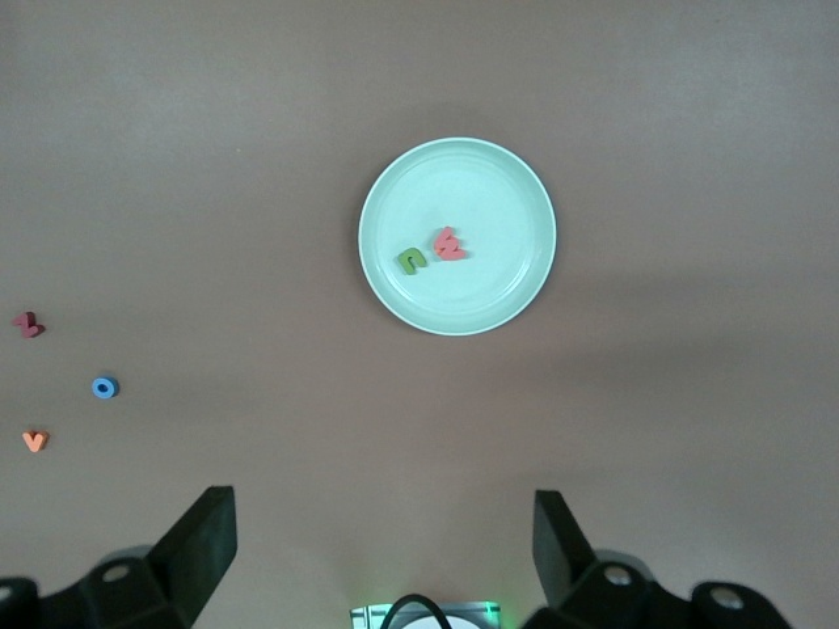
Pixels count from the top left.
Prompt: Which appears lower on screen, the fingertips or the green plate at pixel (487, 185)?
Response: In the 2D image, the fingertips appear lower than the green plate at pixel (487, 185).

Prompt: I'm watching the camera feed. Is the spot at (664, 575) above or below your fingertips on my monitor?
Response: The spot at (664, 575) appears below the fingertips in the shot.

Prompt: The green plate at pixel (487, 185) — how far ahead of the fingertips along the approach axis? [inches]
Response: Around 14.5 in to go.

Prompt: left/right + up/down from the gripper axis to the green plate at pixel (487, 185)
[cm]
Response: Move 7.9 cm right and 15.1 cm up.

